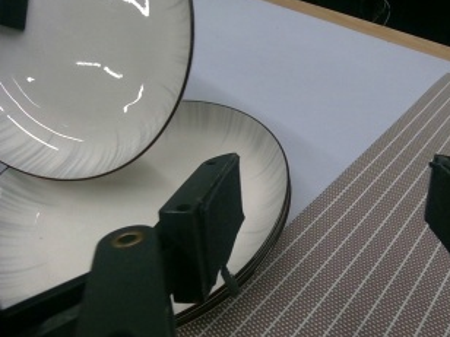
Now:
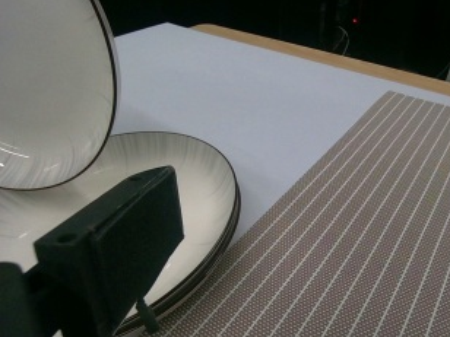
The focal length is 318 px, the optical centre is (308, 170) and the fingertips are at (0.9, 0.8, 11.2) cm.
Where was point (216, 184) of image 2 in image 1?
[263, 165]
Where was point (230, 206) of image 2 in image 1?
[282, 191]
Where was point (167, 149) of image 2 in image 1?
[209, 120]
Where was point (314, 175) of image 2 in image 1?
[368, 161]
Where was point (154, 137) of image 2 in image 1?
[196, 107]
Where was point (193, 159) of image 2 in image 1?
[238, 134]
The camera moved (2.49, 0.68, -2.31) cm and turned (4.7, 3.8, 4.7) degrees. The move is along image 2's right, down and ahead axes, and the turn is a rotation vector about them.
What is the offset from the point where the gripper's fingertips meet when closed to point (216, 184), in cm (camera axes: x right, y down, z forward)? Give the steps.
In image 1: (263, 165)
Lens distortion: small
With the camera's turn undone = (263, 165) rotated by (-4.7, -3.8, -4.7) degrees = (242, 196)
Parallax in x = 242 − 216 = 26 px
Pixels from centre = 242 − 308 = -66 px
Depth = (focal length × move right − pixels from centre × move ahead) / parallax = (318 × 2.49 − (-66) × (-2.31)) / 26 = (791.82 − 152.46) / 26 = 639.36 / 26 = 24.6 cm
Right of the camera = (x − centre x) × depth / focal length = (216 − 308) × 24.6 / 318 = -7.1 cm
Down from the camera = (y − centre y) × depth / focal length = (184 − 170) × 24.6 / 318 = 1.1 cm
From the fingertips = (right, down, depth) − fingertips = (-7.1, 1.1, 24.6) − (0.9, 0.8, 11.2) = (-8.0, 0.3, 13.4) cm
Between the fingers? no
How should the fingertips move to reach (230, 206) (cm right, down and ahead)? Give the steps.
In image 1: (282, 191)
Lens distortion: small
With the camera's turn undone = (282, 191) rotated by (-4.7, -3.8, -4.7) degrees = (263, 221)
Parallax in x = 263 − 230 = 33 px
Pixels from centre = 263 − 308 = -45 px
Depth = (focal length × move right − pixels from centre × move ahead) / parallax = (318 × 2.49 − (-45) × (-2.31)) / 33 = (791.82 − 103.95) / 33 = 687.87 / 33 = 20.8 cm
Right of the camera = (x − centre x) × depth / focal length = (230 − 308) × 20.8 / 318 = -5.1 cm
Down from the camera = (y − centre y) × depth / focal length = (206 − 170) × 20.8 / 318 = 2.4 cm
From the fingertips = (right, down, depth) − fingertips = (-5.1, 2.4, 20.8) − (0.9, 0.8, 11.2) = (-6.0, 1.6, 9.6) cm
Between the fingers? no
